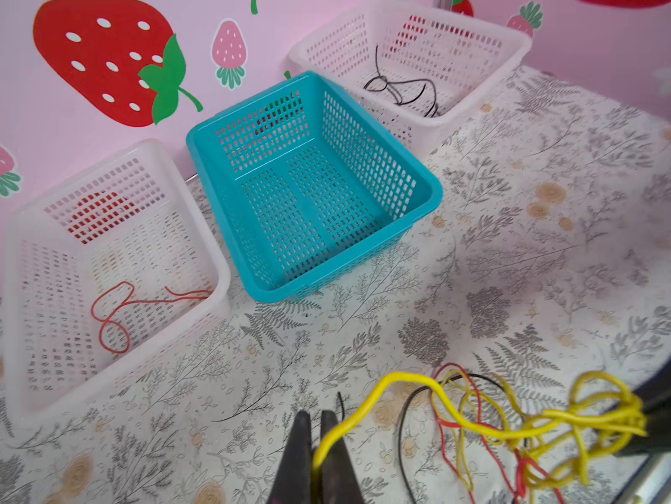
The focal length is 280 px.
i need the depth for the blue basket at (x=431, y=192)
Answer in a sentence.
The camera sees the blue basket at (x=431, y=192) at a depth of 35.1 centimeters.
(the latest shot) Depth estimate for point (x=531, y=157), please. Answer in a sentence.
The range from the camera to point (x=531, y=157) is 49.9 centimeters.
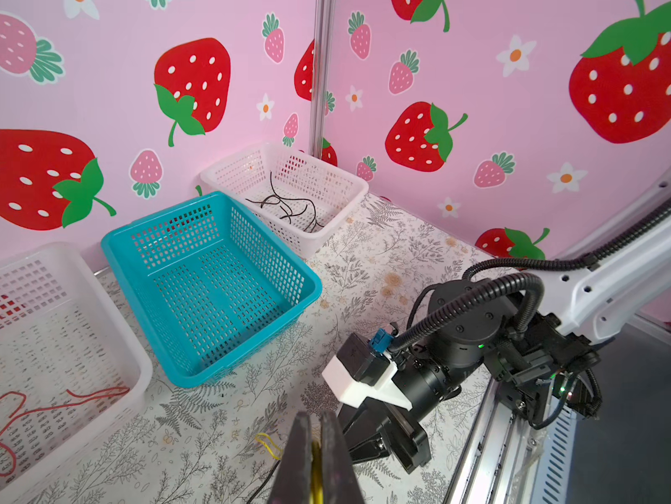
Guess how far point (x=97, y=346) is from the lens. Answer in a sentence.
By my estimate, point (x=97, y=346) is 45.4 centimeters from the camera.
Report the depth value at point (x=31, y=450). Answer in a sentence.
The photo places point (x=31, y=450) at a depth of 34.7 centimeters.
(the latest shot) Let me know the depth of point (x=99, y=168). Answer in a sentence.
From the lens, point (x=99, y=168) is about 51.1 centimeters away.
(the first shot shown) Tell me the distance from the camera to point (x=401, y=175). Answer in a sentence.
Point (x=401, y=175) sits 39.7 centimeters from the camera.
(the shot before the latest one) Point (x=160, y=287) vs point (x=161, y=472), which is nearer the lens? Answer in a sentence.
Of point (x=160, y=287) and point (x=161, y=472), the one in front from the camera's view is point (x=161, y=472).
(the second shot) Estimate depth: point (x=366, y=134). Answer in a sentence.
By my estimate, point (x=366, y=134) is 87.4 centimeters from the camera.
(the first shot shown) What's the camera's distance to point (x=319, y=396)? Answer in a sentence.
From the lens, point (x=319, y=396) is about 34.5 centimeters away.
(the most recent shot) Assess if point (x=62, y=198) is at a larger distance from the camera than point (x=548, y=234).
no
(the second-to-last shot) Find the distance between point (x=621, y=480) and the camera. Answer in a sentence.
Seen from the camera, point (x=621, y=480) lies at a depth of 28.7 centimeters.
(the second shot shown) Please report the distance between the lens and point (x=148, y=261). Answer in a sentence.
From the lens, point (x=148, y=261) is about 55.9 centimeters away.
